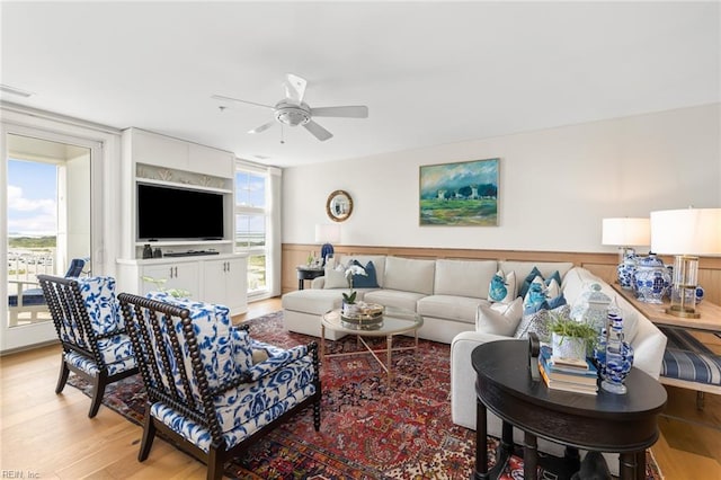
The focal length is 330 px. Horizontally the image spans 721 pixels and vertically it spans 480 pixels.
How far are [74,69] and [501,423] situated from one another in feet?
12.9

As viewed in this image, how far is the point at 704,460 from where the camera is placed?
1833mm

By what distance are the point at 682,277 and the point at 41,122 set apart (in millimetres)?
5863

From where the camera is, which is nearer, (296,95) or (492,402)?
(492,402)

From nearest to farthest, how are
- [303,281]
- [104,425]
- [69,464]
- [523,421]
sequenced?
1. [523,421]
2. [69,464]
3. [104,425]
4. [303,281]

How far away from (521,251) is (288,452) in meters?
3.55

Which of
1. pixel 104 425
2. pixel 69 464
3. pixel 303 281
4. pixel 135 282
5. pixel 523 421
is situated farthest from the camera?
pixel 303 281

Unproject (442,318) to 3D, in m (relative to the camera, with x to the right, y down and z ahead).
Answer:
(0.91, 0.88, 3.65)

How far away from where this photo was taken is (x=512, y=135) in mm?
4188

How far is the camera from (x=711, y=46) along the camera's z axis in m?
2.19

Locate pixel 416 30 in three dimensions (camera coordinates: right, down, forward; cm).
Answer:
(35, -131, 204)

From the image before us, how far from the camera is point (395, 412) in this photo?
90.1 inches

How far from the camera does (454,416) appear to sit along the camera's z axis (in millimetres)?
2113

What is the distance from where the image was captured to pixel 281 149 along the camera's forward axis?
491cm

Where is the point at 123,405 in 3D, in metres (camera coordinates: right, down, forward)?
(-1.73, 1.20, 2.38)

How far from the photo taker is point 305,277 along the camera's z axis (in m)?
5.24

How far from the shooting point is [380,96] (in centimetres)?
301

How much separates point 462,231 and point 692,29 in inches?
114

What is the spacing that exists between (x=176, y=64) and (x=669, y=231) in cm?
358

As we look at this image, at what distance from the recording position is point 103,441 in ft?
6.51

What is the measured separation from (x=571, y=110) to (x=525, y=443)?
3367 mm

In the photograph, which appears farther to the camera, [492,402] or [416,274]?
[416,274]

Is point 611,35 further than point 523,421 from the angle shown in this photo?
Yes
